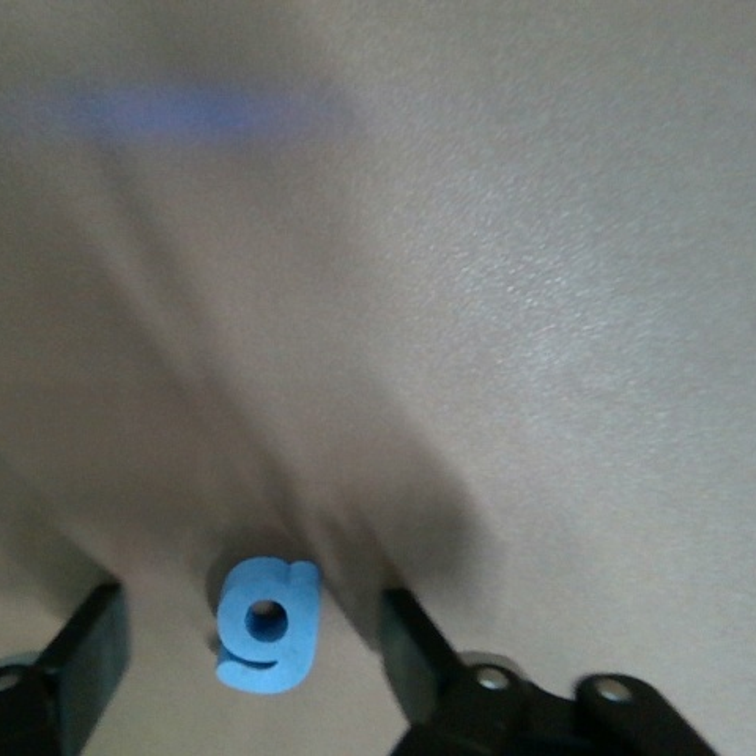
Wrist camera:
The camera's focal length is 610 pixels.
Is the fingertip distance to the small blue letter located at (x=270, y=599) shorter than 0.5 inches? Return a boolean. False
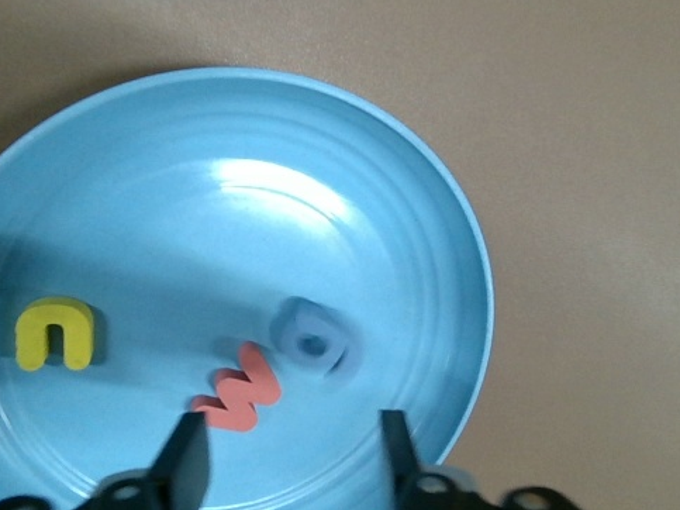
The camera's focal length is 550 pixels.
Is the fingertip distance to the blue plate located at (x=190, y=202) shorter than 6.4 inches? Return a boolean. True
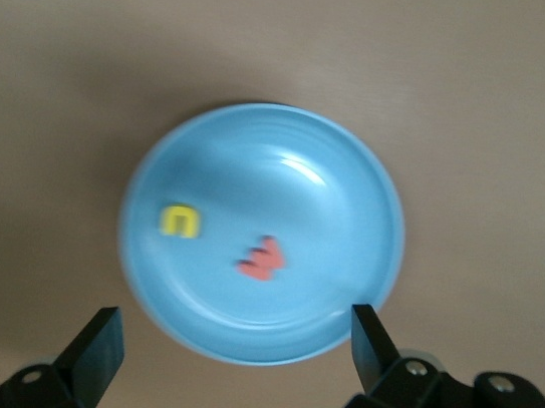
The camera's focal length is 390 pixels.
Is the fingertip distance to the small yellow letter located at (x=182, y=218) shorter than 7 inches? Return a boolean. True
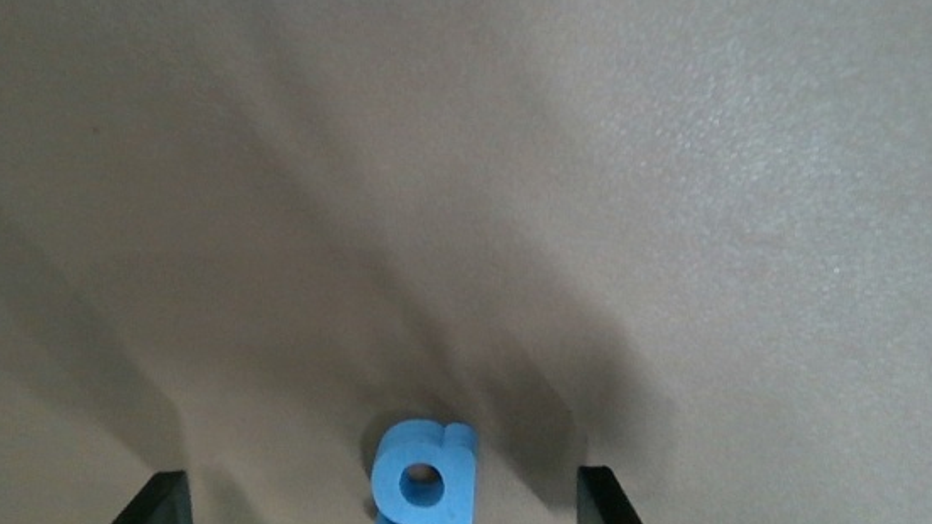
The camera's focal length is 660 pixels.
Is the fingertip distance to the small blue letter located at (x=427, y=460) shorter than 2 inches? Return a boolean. True
